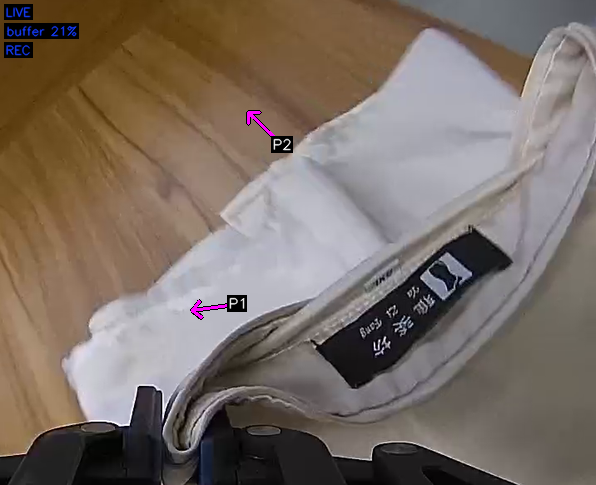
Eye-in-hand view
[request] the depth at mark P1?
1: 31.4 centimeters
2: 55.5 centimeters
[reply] 1
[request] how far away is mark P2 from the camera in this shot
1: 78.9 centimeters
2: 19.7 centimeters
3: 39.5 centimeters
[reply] 3
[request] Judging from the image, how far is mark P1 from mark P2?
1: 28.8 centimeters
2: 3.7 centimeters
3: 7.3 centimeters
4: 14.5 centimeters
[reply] 4
